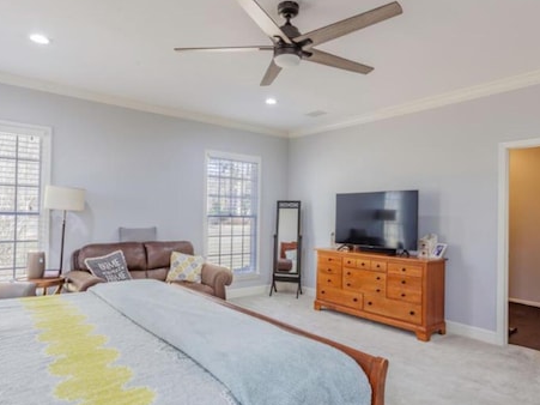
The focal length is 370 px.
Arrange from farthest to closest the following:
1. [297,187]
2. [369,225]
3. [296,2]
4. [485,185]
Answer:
[297,187], [369,225], [485,185], [296,2]

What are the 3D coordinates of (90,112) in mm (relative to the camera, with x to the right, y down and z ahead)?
(-2221, -1113, 4652)

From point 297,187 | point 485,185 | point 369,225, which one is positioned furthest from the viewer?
point 297,187

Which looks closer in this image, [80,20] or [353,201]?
[80,20]

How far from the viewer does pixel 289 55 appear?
8.30ft

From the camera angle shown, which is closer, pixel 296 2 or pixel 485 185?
pixel 296 2

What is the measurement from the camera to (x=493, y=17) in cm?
269

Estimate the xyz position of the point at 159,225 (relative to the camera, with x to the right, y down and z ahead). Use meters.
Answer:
(-1.55, 0.34, 5.18)

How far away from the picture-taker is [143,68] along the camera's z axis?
3.84m

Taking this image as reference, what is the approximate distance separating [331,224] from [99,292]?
12.7 feet

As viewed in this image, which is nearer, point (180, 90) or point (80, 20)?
point (80, 20)

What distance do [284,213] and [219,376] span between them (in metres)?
5.07

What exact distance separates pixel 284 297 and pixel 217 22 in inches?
166

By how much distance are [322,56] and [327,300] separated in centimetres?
340

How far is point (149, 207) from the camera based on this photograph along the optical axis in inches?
201

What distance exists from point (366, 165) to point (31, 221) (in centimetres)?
434

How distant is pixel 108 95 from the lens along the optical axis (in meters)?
4.72

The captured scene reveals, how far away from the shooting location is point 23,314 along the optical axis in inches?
83.2

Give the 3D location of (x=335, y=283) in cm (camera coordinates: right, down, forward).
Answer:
(91, 111, 492)

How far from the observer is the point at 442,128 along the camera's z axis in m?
4.45

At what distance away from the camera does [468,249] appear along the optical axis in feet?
13.6

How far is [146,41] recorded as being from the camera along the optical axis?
323cm

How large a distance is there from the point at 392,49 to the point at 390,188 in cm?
215
